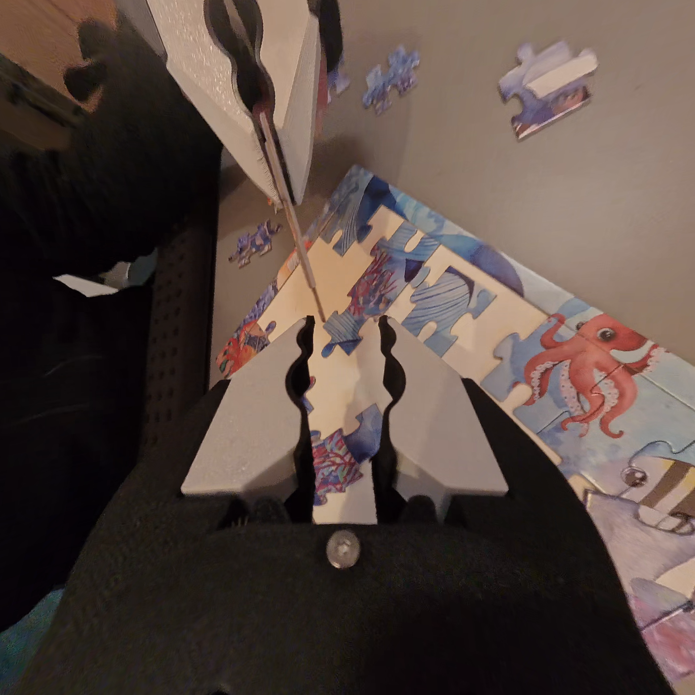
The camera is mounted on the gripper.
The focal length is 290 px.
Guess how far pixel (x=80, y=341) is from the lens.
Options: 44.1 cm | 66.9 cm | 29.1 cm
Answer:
29.1 cm
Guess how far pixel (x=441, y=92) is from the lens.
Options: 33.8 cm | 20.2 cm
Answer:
20.2 cm
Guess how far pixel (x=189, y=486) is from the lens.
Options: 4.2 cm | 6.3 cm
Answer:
6.3 cm
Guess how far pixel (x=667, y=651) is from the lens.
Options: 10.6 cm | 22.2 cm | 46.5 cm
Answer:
10.6 cm
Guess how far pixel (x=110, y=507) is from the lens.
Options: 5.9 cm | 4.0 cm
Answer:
5.9 cm
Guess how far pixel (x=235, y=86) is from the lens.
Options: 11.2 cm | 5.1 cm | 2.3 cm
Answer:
11.2 cm
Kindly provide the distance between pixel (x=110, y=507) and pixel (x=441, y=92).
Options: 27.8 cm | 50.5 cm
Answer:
27.8 cm
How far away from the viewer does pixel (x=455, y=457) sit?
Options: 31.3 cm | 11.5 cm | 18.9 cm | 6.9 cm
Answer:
6.9 cm
